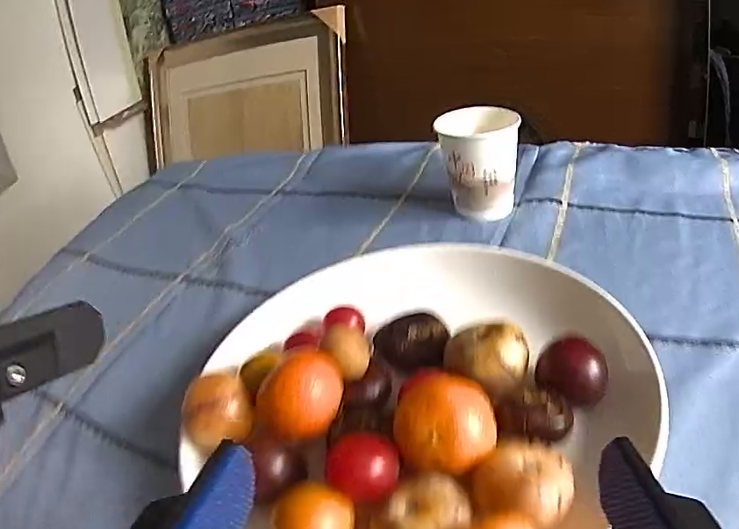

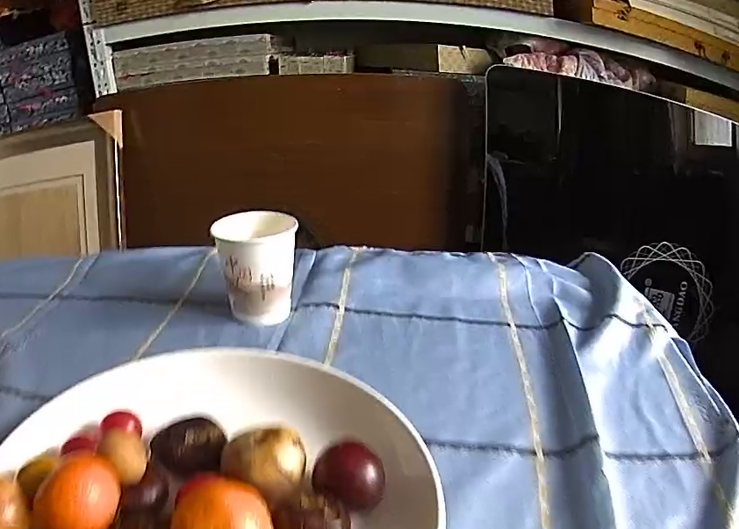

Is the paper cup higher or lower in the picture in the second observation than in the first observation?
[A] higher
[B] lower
B
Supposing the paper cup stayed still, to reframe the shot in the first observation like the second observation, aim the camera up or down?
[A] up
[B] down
A
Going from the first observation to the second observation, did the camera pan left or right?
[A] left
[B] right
B
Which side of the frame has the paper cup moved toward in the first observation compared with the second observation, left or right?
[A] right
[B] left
A
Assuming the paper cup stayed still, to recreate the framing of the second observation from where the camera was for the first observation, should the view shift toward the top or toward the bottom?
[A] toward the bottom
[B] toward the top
B
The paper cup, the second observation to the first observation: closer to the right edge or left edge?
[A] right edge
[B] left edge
A
